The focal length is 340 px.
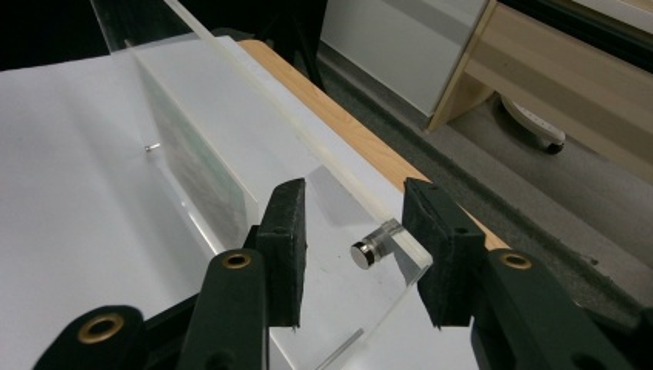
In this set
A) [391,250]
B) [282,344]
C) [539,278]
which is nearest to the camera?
[539,278]

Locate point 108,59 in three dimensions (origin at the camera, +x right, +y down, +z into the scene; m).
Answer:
(-0.334, -0.192, 0.511)

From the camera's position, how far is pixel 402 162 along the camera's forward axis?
1.626ft

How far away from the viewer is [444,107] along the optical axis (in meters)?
1.473

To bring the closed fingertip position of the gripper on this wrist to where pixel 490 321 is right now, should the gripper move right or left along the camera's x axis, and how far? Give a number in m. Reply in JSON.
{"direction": "right", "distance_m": 0.024}

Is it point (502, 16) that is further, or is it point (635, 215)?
point (635, 215)

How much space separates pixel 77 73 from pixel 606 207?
72.23 inches

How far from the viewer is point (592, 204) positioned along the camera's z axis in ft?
4.640

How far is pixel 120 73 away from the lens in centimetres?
49.3

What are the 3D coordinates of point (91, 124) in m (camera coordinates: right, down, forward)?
(-0.293, -0.076, 0.416)

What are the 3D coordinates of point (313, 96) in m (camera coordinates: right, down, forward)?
(-0.021, -0.149, 0.566)

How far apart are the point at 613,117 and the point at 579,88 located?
0.440ft

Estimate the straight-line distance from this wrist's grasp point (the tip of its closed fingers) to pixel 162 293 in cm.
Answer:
25.7

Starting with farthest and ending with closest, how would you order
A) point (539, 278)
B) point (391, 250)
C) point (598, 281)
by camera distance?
1. point (598, 281)
2. point (391, 250)
3. point (539, 278)

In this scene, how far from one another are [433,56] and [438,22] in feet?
0.426

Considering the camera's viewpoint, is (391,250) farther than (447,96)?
No

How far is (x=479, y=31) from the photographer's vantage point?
1.227 meters

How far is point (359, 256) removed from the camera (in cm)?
9.5

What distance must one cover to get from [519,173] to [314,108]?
128.2cm

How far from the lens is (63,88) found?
0.450 meters

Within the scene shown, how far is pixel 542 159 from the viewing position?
1572 millimetres

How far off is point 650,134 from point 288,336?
1.264 meters

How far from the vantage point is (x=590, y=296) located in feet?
3.660

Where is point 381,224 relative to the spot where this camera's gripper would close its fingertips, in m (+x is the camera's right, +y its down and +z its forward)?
(0.006, 0.004, -0.020)

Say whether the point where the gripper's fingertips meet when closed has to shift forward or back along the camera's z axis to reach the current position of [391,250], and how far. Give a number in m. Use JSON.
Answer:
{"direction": "back", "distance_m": 0.023}

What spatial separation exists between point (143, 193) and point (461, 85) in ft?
4.576

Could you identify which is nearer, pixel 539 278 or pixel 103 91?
pixel 539 278
